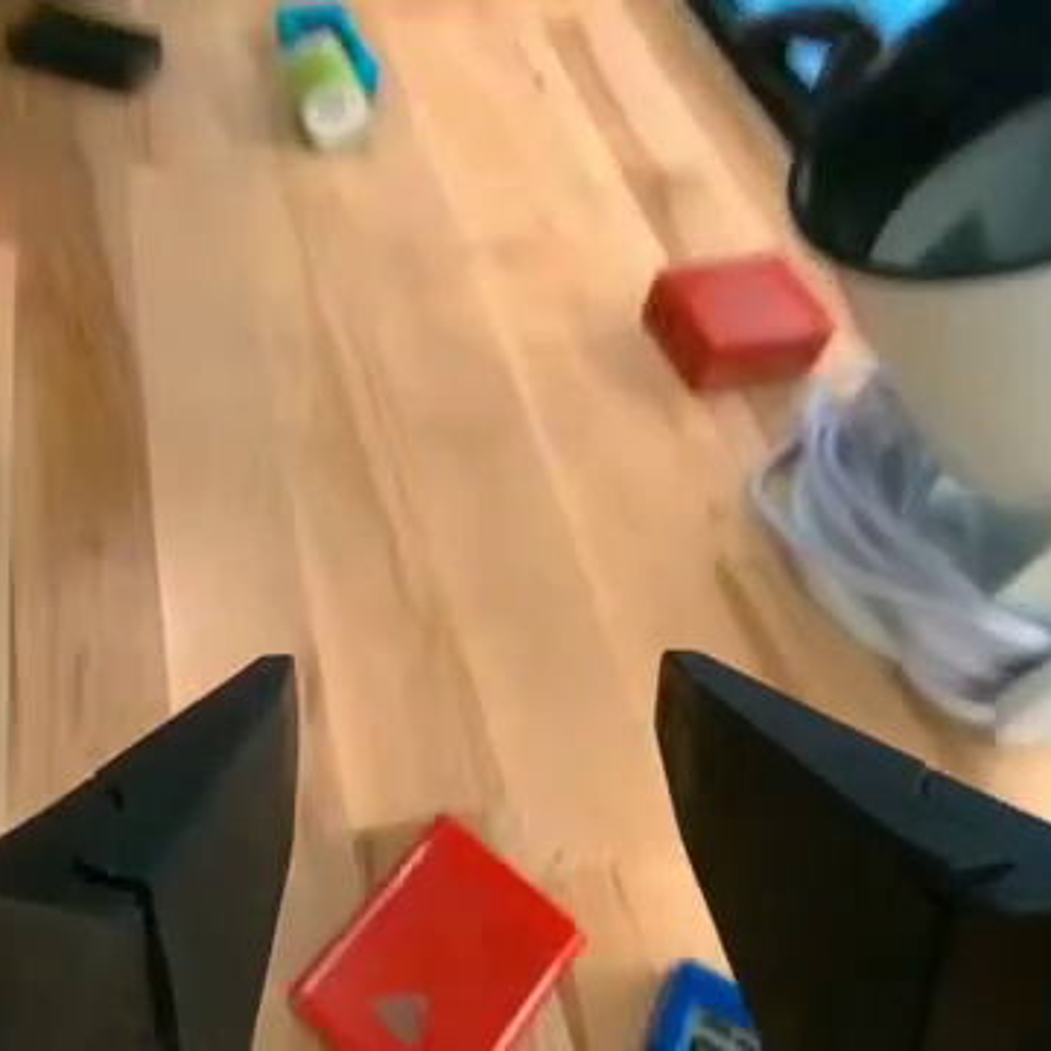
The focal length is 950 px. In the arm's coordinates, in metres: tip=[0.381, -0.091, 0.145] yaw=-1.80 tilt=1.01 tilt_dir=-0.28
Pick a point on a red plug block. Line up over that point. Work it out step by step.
Red plug block: at (734, 319)
Spot straight below the gripper: (413, 946)
Error right in the image ~ 0.117 m
Error up in the image ~ 0.218 m
Image right, in the arm's axes = (cos(yaw), sin(yaw)) = (cos(-1.80), sin(-1.80)) = (-0.227, -0.974)
Image up, in the arm's axes = (-sin(yaw), cos(yaw)) = (0.974, -0.227)
Move = error right * image right + error up * image up = 0.117 * (-0.227, -0.974) + 0.218 * (0.974, -0.227) = (0.186, -0.163) m
New position = tip + move = (0.381, -0.091) + (0.186, -0.163) = (0.567, -0.254) m
Distance to move = sqrt(0.186**2 + (-0.163)**2) = 0.247 m
Lined up already (within 0.02 m)? 0.247 >= 0.02, so no
